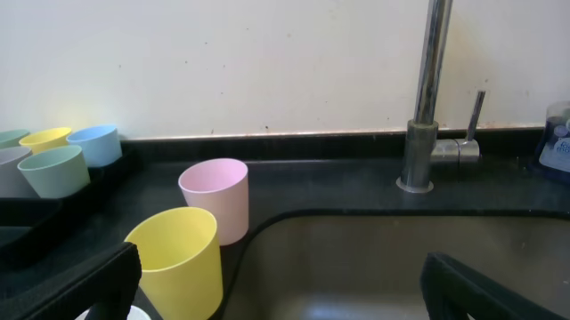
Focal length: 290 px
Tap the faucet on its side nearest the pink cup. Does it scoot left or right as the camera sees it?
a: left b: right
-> b
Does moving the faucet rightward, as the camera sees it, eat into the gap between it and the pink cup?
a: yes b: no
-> b
